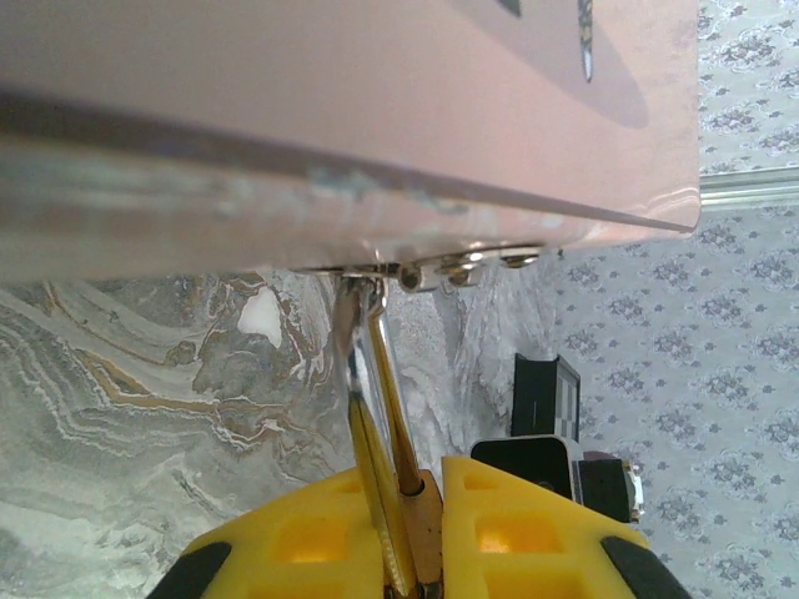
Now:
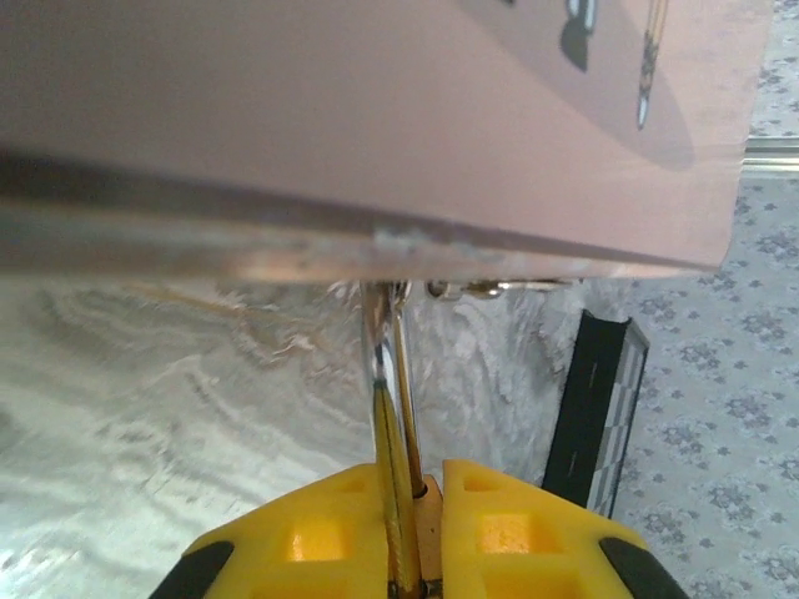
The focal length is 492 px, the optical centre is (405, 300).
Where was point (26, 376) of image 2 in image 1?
[33, 497]
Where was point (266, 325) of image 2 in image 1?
[239, 415]
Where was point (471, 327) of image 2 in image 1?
[418, 387]
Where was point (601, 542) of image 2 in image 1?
on the gripper
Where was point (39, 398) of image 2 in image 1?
[44, 517]
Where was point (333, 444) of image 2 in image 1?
hidden
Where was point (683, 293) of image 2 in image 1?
[601, 325]
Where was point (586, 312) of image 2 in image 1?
[518, 356]
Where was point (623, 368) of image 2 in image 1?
[560, 403]
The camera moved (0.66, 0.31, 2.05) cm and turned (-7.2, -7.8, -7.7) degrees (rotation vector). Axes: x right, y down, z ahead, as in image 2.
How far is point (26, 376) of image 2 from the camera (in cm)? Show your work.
In image 1: (33, 497)
Lens distortion: small
Without the rotation = (33, 497) rotated by (7.2, 7.8, 7.7) degrees = (123, 374)
Disparity in x = 123 − 26 = 97 px
Pixels from centre = 123 − 405 = -282 px
Depth = (focal length × move right − pixels from centre × move ahead) / disparity = (492 × 0.66 − (-282) × 2.05) / 97 = (324.72 − (-578.1)) / 97 = 902.82 / 97 = 9.3 cm
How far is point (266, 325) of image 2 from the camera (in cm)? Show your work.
In image 1: (239, 415)
Lens distortion: small
Without the rotation = (239, 415) rotated by (7.2, 7.8, 7.7) degrees = (304, 331)
Disparity in x = 304 − 266 = 38 px
Pixels from centre = 304 − 405 = -101 px
Depth = (focal length × move right − pixels from centre × move ahead) / disparity = (492 × 0.66 − (-101) × 2.05) / 38 = (324.72 − (-207.05)) / 38 = 531.77 / 38 = 14.0 cm
